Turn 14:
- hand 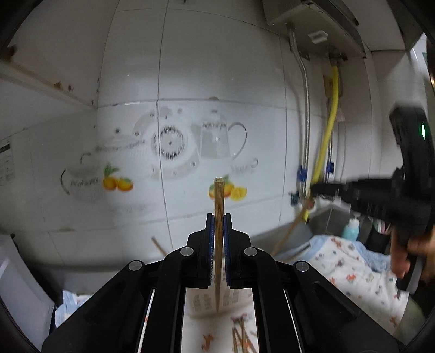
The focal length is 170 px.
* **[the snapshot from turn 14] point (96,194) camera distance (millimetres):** 270
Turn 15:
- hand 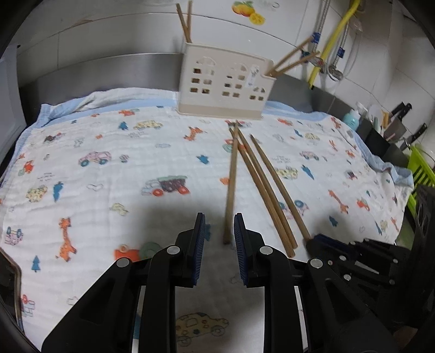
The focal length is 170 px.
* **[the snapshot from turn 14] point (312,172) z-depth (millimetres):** 503
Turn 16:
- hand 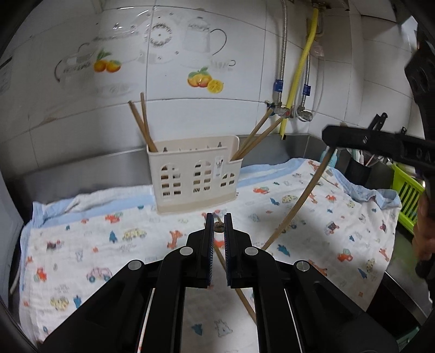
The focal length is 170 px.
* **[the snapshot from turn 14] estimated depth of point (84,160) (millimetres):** 247
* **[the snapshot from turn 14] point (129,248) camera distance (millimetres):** 322
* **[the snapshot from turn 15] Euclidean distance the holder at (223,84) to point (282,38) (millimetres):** 301
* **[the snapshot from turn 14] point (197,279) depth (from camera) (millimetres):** 67
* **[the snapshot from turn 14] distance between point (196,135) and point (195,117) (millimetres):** 39
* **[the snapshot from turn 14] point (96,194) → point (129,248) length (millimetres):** 146
